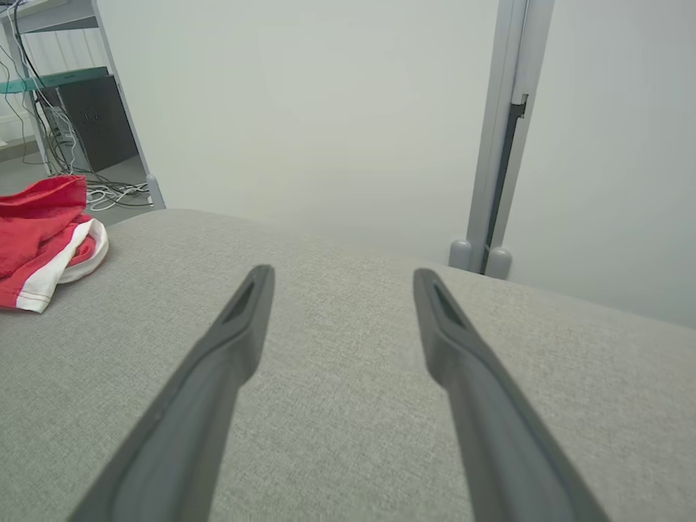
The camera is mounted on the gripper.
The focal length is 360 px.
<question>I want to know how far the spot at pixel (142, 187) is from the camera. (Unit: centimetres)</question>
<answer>Around 168.9 centimetres.</answer>
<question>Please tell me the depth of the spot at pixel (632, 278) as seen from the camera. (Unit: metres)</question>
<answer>Its depth is about 0.552 metres.</answer>
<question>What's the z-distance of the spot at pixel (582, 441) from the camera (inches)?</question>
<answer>8.2 inches.</answer>
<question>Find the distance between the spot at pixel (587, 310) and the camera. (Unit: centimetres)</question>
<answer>I'd say 33.4 centimetres.</answer>
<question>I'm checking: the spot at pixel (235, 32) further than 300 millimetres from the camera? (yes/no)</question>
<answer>Yes.</answer>
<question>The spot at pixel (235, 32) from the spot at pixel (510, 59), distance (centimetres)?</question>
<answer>roughly 53.6 centimetres</answer>
